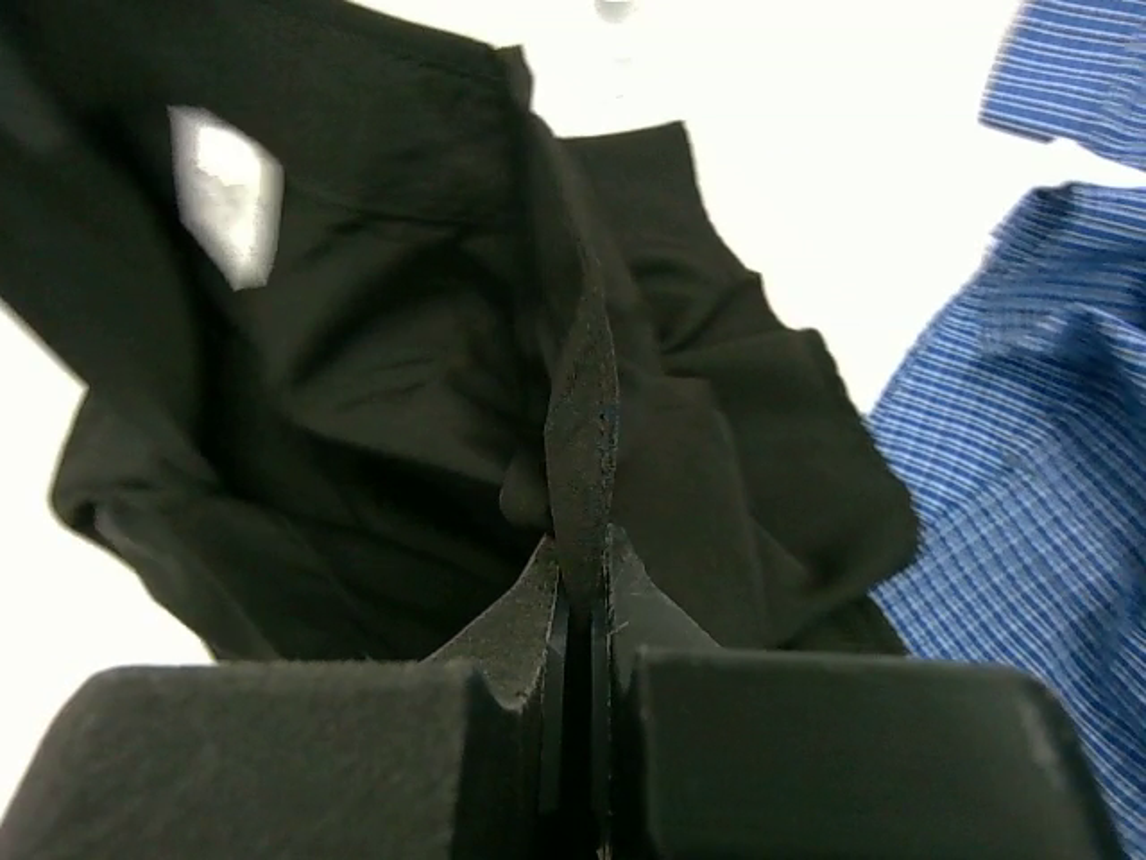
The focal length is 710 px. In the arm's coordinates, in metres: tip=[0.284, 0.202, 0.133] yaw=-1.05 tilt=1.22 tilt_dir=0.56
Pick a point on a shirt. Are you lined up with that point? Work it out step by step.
Shirt: at (1009, 420)
Spot straight below the gripper: (612, 625)
Error right in the image ≈ 0.169 m
Error up in the image ≈ 0.079 m
Image right, in the arm's axes = (cos(yaw), sin(yaw)) = (cos(-1.05), sin(-1.05)) = (0.498, -0.867)
Image up, in the arm's axes = (-sin(yaw), cos(yaw)) = (0.867, 0.498)
Move = error right × image right + error up × image up = 0.169 × (0.498, -0.867) + 0.079 × (0.867, 0.498) = (0.153, -0.107) m
Target = tip + move = (0.284, 0.202) + (0.153, -0.107) = (0.437, 0.095) m
Length of the move = √(0.153² + (-0.107)²) = 0.187 m
Lined up (within 0.02 m)? 0.187 ≥ 0.02, so no
